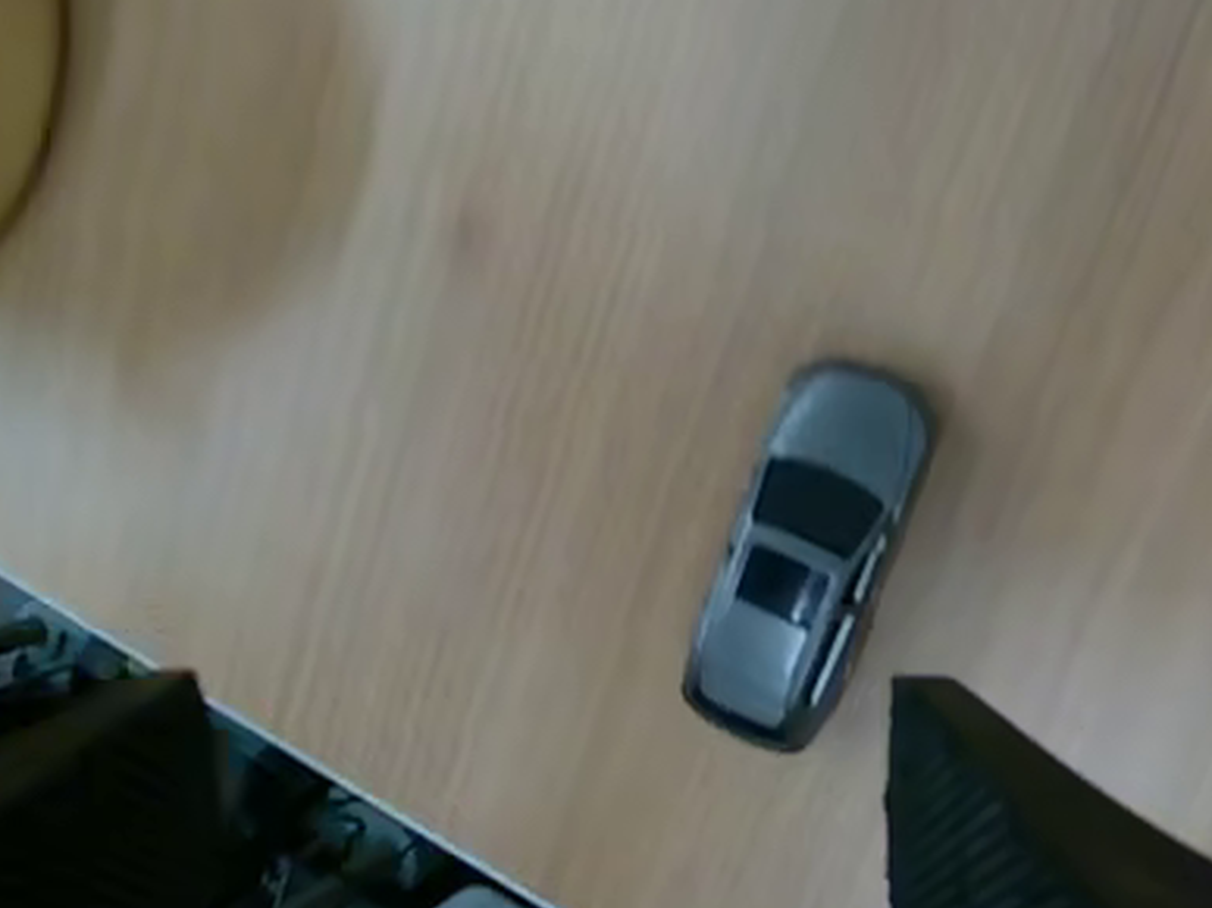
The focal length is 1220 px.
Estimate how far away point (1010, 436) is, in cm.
20.3
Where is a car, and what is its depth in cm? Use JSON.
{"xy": [781, 630], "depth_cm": 20.1}
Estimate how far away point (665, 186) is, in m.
0.225
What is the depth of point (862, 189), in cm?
21.0
